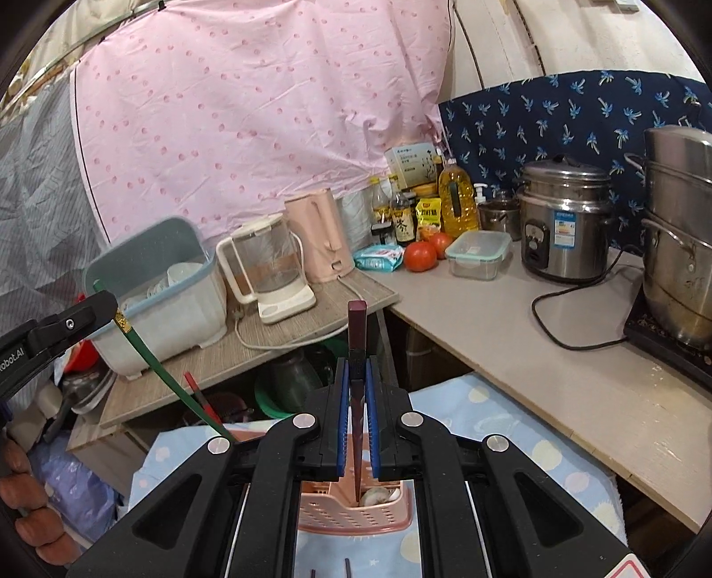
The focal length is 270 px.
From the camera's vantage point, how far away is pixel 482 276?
604mm

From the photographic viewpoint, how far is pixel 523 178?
50.1 cm

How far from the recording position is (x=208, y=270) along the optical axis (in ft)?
1.80

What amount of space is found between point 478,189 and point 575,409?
810mm

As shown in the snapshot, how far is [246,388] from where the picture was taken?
788mm

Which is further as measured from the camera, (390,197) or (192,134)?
(390,197)

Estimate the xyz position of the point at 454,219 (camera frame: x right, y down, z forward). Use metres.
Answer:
(0.280, -0.232, 0.750)

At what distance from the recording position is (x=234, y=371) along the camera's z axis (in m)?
0.50

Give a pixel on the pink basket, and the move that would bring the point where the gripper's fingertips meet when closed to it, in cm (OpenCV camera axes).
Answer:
(352, 511), offset (-0.6, 15.7, 6.7)

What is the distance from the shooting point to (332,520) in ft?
0.71

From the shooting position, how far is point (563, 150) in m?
0.54

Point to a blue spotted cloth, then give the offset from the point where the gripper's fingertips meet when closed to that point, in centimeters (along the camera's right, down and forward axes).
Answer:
[490, 409], offset (19.4, 12.7, 22.3)

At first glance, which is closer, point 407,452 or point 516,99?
point 407,452

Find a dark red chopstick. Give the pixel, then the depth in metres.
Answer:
(357, 356), 0.118 metres

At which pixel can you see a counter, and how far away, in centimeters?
(534, 356), 37.1 centimeters

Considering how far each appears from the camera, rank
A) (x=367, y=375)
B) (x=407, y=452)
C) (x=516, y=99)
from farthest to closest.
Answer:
(x=516, y=99) → (x=367, y=375) → (x=407, y=452)

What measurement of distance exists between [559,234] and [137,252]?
1023 millimetres

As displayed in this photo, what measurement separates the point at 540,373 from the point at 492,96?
85.7 cm

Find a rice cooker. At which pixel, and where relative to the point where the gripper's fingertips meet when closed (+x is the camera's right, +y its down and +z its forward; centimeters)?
[565,222], offset (41.8, -19.1, 29.6)

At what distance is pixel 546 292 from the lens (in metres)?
0.50

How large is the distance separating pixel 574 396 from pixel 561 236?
0.34 meters

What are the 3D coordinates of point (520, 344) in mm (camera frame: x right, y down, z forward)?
(273, 76, 402)
